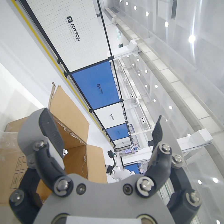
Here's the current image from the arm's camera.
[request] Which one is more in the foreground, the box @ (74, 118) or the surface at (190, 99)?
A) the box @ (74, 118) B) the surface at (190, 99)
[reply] A
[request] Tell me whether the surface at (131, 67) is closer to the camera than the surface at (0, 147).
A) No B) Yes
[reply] A
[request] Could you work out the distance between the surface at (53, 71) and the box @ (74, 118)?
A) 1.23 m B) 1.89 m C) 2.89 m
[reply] B
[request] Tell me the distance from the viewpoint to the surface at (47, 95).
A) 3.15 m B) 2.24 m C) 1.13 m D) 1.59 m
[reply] D
